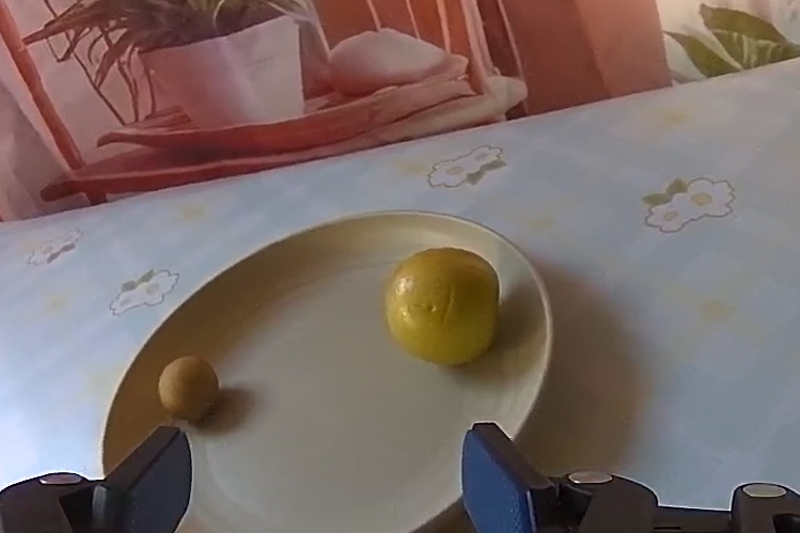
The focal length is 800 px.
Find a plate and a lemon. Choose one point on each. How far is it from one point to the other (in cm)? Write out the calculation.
Plate: pixel (324, 454), depth ≈ 31.2 cm
Lemon: pixel (443, 296), depth ≈ 30.0 cm
Offset across the image ≈ 7.8 cm
Depth offset = 31.2 - 30.0 = 1.2 cm
Straight-line distance = √(offset across the image² + depth offset²) = √(7.8² + 1.2²) = 7.9 cm
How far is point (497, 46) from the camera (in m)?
0.559
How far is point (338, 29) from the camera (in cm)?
57.3
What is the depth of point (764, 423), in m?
0.244
